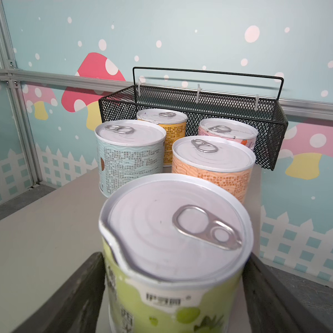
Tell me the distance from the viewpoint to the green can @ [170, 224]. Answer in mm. 91 mm
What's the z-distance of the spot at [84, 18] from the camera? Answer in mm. 540 mm
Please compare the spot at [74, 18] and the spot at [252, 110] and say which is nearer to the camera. the spot at [252, 110]
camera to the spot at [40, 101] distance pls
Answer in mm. 720 mm
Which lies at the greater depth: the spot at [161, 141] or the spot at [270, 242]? the spot at [270, 242]
